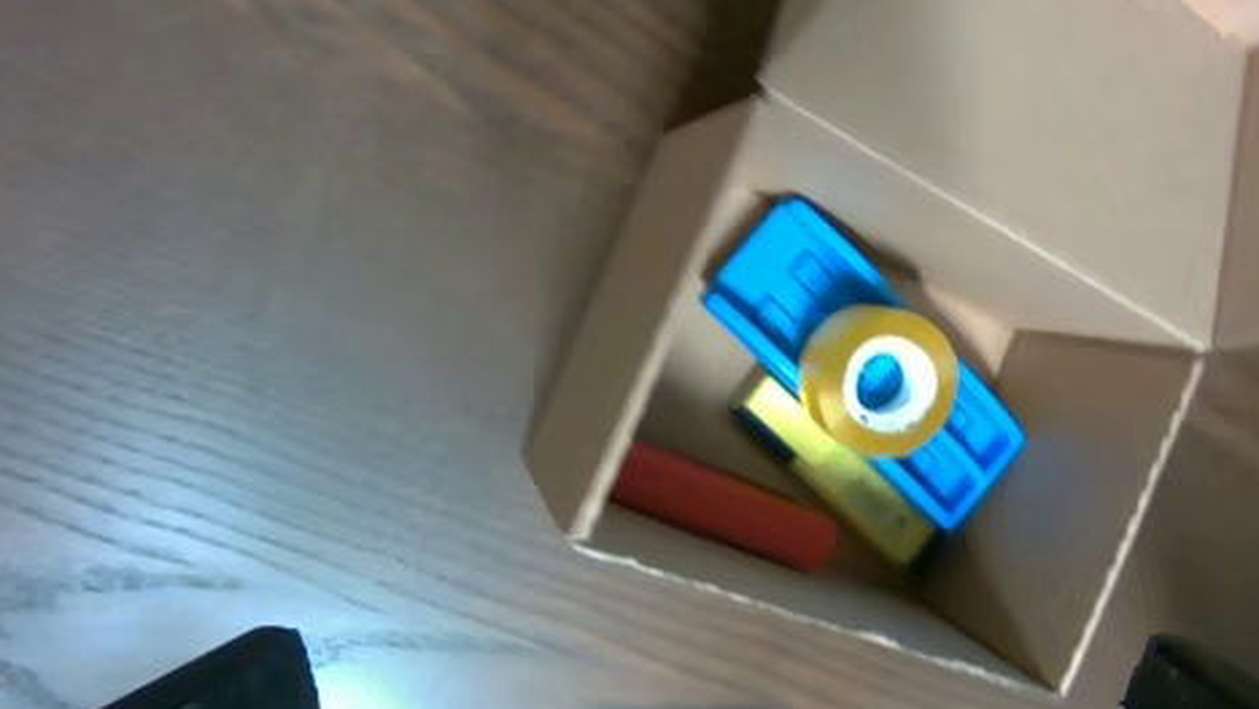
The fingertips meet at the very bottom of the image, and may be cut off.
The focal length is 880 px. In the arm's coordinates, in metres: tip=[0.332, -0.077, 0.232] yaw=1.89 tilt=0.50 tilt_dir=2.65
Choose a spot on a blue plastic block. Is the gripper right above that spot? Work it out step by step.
Blue plastic block: at (793, 273)
Going straight down, the gripper lands at: (463, 385)
Error right in the picture: about 0.116 m
Error up in the picture: about 0.042 m
Picture right, in the arm's axes = (cos(yaw), sin(yaw)) = (cos(1.89), sin(1.89)) = (-0.314, 0.949)
Picture up, in the arm's axes = (-sin(yaw), cos(yaw)) = (-0.949, -0.314)
Move = error right * picture right + error up * picture up = 0.116 * (-0.314, 0.949) + 0.042 * (-0.949, -0.314) = (-0.076, 0.097) m
Target = tip + move = (0.332, -0.077) + (-0.076, 0.097) = (0.256, 0.020) m
Length of the move = sqrt((-0.076)^2 + 0.097^2) = 0.123 m
Lined up (within 0.02 m)? 0.123 >= 0.02, so no
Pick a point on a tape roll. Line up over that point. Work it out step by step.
Tape roll: at (877, 354)
Going straight down, the gripper lands at: (463, 385)
Error right in the picture: about 0.141 m
Error up in the picture: about 0.013 m
Picture right, in the arm's axes = (cos(yaw), sin(yaw)) = (cos(1.89), sin(1.89)) = (-0.314, 0.949)
Picture up, in the arm's axes = (-sin(yaw), cos(yaw)) = (-0.949, -0.314)
Move = error right * picture right + error up * picture up = 0.141 * (-0.314, 0.949) + 0.013 * (-0.949, -0.314) = (-0.057, 0.130) m
Target = tip + move = (0.332, -0.077) + (-0.057, 0.130) = (0.275, 0.053) m
Length of the move = sqrt((-0.057)^2 + 0.130^2) = 0.142 m
Lined up before moving (within 0.02 m)? 0.142 >= 0.02, so no
